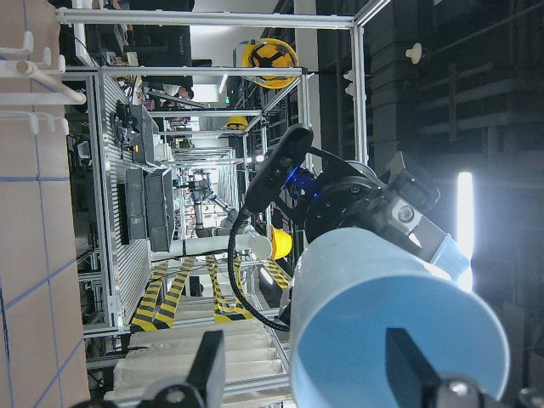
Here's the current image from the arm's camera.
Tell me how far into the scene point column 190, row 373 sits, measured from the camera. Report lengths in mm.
123 millimetres.
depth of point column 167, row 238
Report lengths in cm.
193.2 centimetres.
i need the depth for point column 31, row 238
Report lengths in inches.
34.1 inches.
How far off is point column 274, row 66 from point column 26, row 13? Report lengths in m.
1.141 metres.
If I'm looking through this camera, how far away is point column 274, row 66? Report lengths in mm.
1869 millimetres.
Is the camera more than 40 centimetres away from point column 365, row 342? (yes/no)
No.
